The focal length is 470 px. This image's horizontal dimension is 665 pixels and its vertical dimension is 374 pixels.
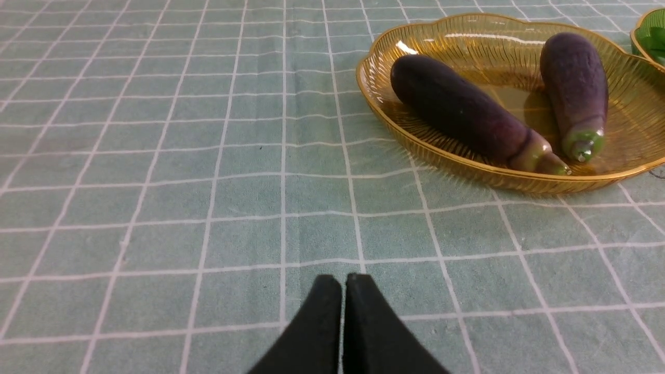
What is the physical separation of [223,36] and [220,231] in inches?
11.36

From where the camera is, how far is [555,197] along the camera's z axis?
0.32 metres

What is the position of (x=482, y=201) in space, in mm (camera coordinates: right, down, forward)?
(98, 6, 312)

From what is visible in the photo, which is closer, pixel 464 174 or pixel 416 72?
pixel 464 174

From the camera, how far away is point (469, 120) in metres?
0.34

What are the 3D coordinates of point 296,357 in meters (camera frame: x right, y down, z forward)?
(-0.006, 0.027, 0.077)

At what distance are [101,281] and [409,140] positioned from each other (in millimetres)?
206

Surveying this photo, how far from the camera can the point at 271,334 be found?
0.24m

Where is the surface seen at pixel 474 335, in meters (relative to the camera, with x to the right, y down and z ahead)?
(0.072, 0.074, 0.243)

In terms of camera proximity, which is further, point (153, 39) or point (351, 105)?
point (153, 39)

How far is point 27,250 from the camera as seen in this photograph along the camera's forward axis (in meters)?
0.28

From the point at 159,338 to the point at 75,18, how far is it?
0.45 meters

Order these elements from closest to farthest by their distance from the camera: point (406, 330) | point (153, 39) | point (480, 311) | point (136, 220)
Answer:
1. point (406, 330)
2. point (480, 311)
3. point (136, 220)
4. point (153, 39)

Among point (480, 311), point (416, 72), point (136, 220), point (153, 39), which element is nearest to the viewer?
point (480, 311)

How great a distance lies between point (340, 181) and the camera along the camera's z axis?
330 millimetres

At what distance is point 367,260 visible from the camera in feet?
0.91

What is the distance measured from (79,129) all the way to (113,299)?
0.18 m

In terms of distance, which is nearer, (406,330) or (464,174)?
(406,330)

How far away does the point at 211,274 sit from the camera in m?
0.27

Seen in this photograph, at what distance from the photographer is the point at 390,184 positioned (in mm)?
328

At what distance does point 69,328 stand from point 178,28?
0.37 m

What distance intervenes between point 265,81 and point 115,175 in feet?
0.54

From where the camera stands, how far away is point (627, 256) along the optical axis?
0.28 metres
